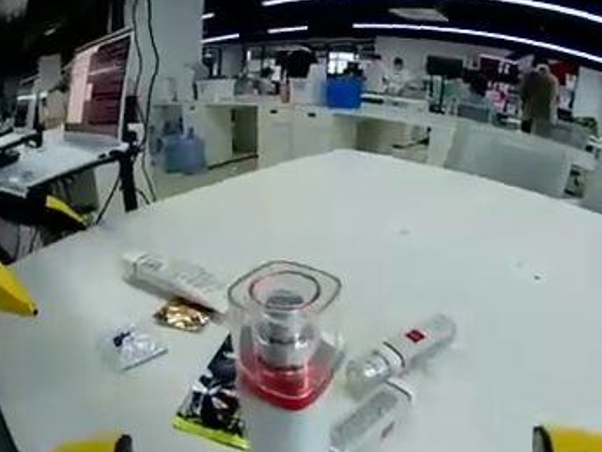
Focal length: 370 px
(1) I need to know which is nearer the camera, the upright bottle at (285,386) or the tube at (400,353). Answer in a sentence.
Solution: Of the upright bottle at (285,386) and the tube at (400,353), the lower depth value goes to the upright bottle.
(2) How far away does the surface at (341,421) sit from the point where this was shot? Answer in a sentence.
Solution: The camera is separated from the surface at (341,421) by 8.9 in.
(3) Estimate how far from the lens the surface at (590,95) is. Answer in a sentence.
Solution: In camera coordinates, the surface at (590,95) has a depth of 150.9 in.
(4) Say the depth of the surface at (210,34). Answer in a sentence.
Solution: As far as I can tell, the surface at (210,34) is 205.3 in from the camera.
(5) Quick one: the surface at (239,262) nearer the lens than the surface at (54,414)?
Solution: nope
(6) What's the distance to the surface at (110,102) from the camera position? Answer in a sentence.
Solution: The scene depth at the surface at (110,102) is 24.9 in.
